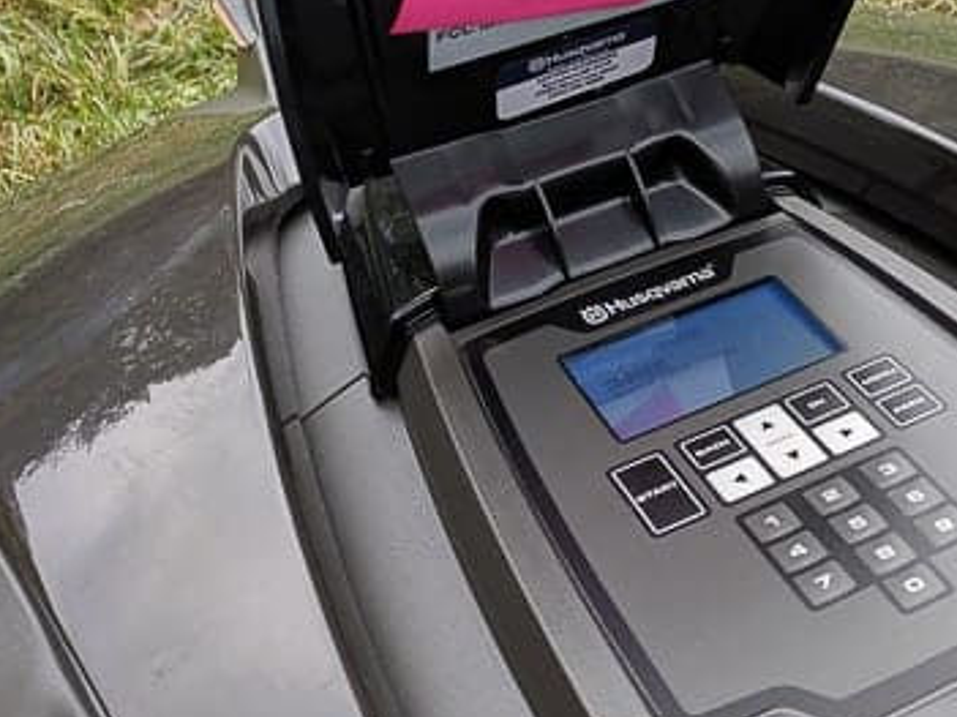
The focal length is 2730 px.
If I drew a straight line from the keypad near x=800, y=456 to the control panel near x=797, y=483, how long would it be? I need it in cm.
0.9cm

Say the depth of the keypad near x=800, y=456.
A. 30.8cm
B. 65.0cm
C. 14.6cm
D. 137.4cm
B.

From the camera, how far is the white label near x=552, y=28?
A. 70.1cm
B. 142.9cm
A.

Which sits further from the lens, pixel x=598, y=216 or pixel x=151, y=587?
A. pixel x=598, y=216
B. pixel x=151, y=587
A.

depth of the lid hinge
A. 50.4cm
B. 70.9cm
B.

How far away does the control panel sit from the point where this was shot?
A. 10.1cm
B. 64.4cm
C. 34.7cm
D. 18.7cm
B.

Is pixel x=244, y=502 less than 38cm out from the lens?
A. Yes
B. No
B.

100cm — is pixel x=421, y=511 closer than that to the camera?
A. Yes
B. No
A.

